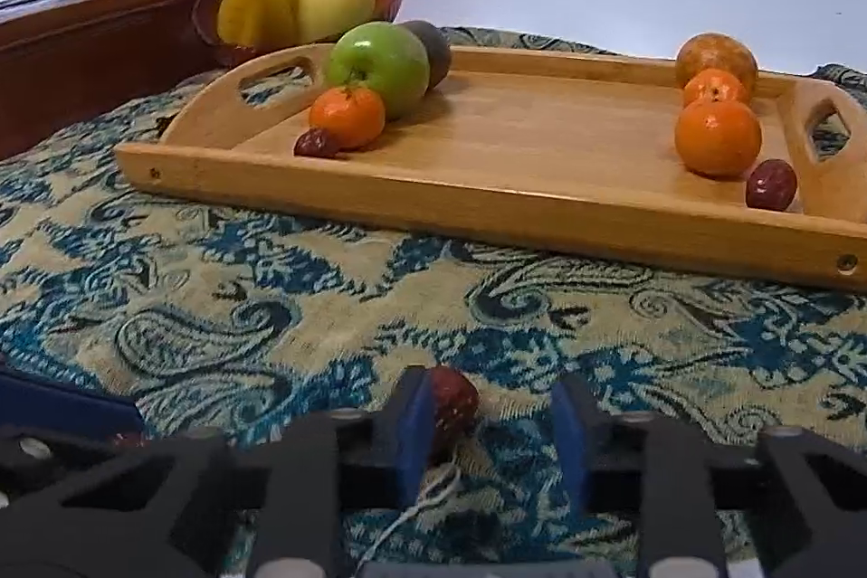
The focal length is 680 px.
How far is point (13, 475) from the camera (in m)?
0.100
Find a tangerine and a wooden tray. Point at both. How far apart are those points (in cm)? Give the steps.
Tangerine: pixel (716, 135), depth ≈ 29.3 cm
Wooden tray: pixel (550, 151), depth ≈ 33.9 cm
Difference in the image plane ≈ 7.2 cm
Depth difference = 33.9 − 29.3 = 4.6 cm
Total distance = √(difference in the image plane² + depth difference²) = √(7.2² + 4.6²) = 8.5 cm
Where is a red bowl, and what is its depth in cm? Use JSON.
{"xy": [204, 8], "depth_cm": 62.1}
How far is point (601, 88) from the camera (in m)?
0.449
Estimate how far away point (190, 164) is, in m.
0.301
